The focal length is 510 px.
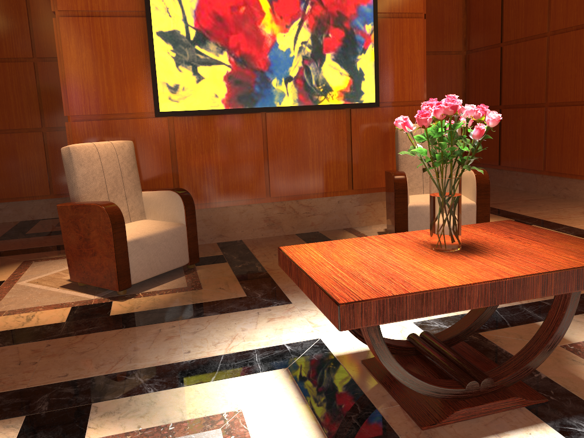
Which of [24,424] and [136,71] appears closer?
[24,424]

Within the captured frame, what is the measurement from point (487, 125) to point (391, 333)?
117cm

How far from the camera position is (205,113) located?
4.22m

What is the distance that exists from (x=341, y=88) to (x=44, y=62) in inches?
143

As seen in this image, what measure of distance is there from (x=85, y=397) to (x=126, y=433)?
353 millimetres

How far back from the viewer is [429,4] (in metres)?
7.04

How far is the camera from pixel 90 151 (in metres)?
3.50

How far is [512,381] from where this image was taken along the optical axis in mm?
1859

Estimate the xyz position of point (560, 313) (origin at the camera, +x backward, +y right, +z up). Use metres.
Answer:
(-1.90, 1.01, -0.43)

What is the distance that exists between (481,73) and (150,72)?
4.81 m

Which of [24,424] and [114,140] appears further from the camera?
[114,140]

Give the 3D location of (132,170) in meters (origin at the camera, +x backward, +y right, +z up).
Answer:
(-3.76, -1.19, 0.21)

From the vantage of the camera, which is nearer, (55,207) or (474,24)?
(55,207)

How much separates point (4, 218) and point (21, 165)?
0.68m

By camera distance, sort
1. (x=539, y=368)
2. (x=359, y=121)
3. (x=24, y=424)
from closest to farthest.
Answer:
1. (x=24, y=424)
2. (x=539, y=368)
3. (x=359, y=121)

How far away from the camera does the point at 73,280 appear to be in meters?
3.43

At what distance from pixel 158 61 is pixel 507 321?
316cm

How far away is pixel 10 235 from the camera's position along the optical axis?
525 cm

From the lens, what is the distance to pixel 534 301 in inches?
111

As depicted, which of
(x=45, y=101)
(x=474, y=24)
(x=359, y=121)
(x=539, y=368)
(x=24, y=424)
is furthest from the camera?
(x=474, y=24)

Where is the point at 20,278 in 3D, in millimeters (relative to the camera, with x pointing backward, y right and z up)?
(-3730, -2001, -585)

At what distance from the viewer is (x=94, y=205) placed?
3.17 m

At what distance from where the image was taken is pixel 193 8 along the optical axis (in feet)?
13.4
